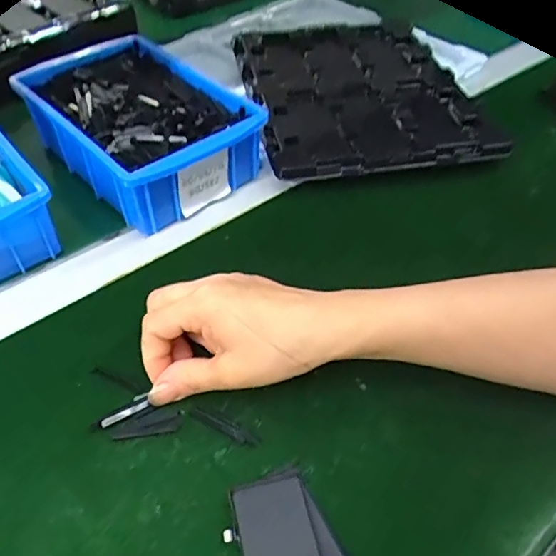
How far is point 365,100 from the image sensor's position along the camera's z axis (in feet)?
1.803

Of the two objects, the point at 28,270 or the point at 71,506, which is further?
the point at 28,270

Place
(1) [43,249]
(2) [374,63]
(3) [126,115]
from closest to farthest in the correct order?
(1) [43,249], (3) [126,115], (2) [374,63]

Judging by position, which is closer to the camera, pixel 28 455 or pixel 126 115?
pixel 28 455

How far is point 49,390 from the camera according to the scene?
1.061 feet

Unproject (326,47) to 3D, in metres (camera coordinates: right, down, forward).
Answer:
(0.060, -0.288, 0.649)

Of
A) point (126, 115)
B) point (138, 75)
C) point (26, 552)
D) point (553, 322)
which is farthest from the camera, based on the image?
point (138, 75)

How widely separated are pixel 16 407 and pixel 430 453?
0.817 feet

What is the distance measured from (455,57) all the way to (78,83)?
47.1 centimetres

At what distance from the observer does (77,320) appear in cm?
36.6

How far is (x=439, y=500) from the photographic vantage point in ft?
0.944

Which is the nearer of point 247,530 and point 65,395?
point 247,530

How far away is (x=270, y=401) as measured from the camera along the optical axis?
31.8 cm

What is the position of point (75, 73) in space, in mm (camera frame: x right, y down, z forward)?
(-187, -189, 481)

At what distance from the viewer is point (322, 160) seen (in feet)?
1.529

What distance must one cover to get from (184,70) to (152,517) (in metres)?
0.392

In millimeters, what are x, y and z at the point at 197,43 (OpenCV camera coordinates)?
(-103, -301, 667)

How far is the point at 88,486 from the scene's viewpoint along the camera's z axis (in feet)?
0.930

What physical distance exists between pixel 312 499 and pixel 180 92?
0.357 meters

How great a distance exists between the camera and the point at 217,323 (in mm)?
291

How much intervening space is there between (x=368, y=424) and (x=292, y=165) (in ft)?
0.785

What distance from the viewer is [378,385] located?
326 mm

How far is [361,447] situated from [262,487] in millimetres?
65
